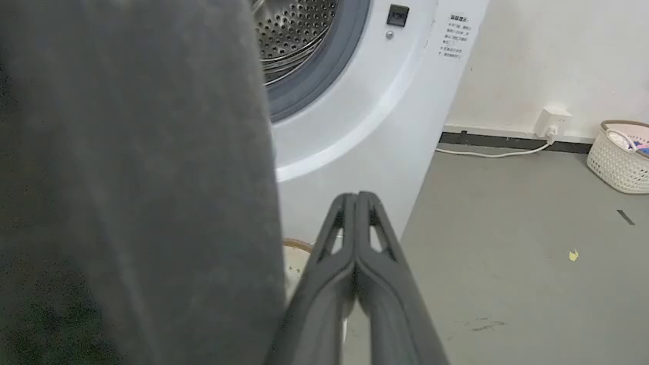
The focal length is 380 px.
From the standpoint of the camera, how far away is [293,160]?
1.684ft

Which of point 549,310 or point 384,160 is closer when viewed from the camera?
point 384,160

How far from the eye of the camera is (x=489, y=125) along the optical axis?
44.96 inches

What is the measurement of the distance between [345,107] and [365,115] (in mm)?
28

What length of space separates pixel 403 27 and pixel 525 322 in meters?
0.597

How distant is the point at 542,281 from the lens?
77.0 cm

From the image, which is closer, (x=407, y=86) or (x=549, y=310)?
(x=407, y=86)

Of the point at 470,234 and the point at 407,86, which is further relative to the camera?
the point at 470,234

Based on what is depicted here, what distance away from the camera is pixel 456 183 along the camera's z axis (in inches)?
39.89

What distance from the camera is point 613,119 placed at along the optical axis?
1.173m

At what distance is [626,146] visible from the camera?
3.425ft

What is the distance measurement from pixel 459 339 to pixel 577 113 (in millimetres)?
935

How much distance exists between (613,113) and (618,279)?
65.7 cm

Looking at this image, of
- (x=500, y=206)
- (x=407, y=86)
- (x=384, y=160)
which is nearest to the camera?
(x=407, y=86)

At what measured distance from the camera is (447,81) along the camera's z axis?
44.6 centimetres

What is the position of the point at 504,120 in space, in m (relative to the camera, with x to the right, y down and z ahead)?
(0.567, -0.195, 1.138)

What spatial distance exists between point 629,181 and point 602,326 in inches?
24.35

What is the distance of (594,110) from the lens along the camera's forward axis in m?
1.149

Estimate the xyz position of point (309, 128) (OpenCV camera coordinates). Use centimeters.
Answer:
(-1.9, -6.9, 49.2)

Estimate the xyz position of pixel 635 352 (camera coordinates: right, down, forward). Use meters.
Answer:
(0.597, 0.330, 0.648)

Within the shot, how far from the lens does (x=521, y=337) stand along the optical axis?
0.656 metres

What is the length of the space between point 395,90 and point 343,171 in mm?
131

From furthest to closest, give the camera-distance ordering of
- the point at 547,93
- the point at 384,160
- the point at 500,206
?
the point at 547,93 > the point at 500,206 > the point at 384,160
